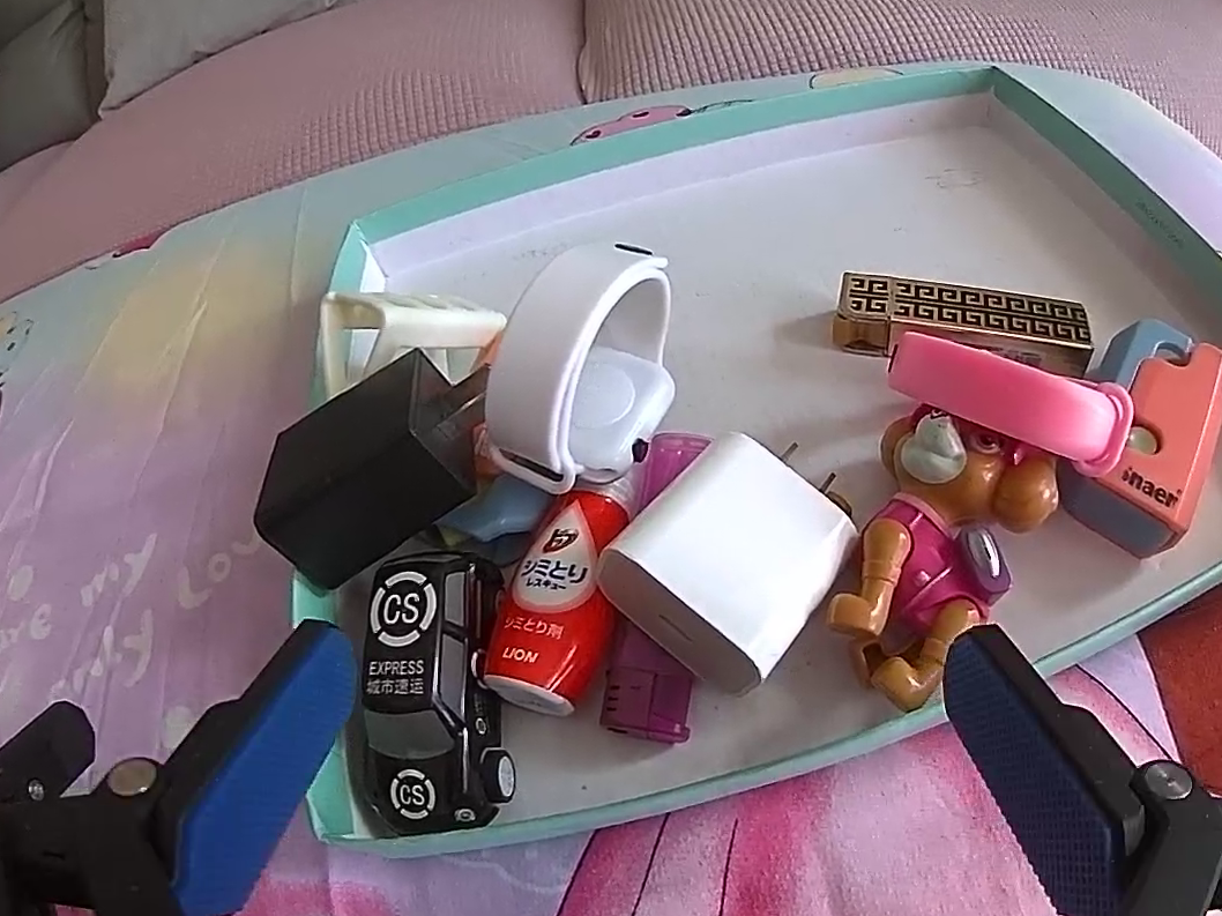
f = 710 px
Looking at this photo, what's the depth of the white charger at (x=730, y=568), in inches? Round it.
Looks like 6 inches.
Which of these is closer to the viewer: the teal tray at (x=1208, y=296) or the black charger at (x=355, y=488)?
The black charger.
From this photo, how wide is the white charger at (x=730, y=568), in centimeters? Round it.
Roughly 4 centimeters.
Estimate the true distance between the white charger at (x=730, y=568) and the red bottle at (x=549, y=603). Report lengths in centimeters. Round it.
They're about 4 centimeters apart.
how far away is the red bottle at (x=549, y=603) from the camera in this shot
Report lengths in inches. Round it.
6 inches.
